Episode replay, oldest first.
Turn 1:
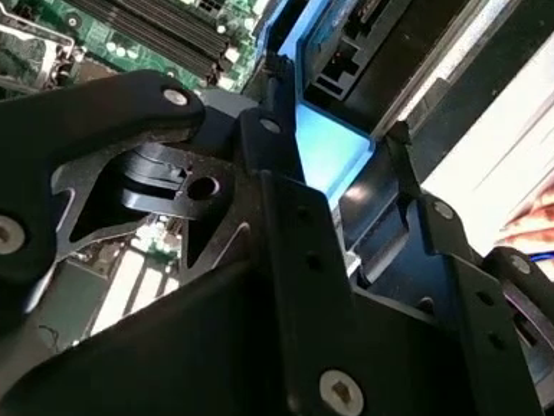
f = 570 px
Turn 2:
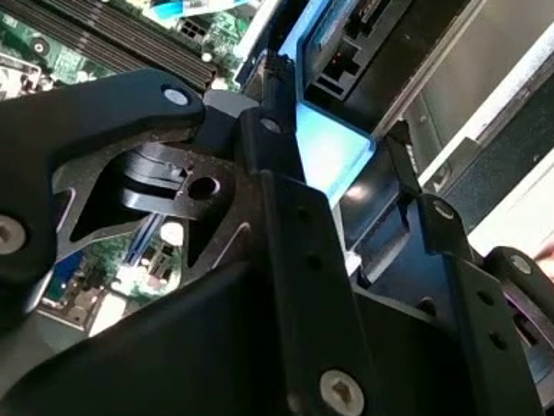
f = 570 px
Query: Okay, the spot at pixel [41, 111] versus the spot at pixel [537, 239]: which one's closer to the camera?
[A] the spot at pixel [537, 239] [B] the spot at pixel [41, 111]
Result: B
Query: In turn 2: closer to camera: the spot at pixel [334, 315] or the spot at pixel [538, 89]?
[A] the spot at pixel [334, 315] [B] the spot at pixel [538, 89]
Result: A
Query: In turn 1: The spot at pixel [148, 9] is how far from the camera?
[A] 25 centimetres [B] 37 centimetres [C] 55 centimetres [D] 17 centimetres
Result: B
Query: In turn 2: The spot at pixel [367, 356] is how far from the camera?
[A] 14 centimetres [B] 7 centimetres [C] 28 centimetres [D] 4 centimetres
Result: B
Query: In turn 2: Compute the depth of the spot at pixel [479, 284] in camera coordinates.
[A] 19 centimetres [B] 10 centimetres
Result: B
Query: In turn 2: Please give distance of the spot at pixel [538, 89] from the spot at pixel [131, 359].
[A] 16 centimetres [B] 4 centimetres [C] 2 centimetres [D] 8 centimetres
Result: A
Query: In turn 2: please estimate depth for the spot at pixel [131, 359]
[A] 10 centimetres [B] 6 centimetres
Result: B
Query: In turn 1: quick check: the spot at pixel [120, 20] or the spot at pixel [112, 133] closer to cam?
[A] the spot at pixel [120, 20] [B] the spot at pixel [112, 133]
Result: B
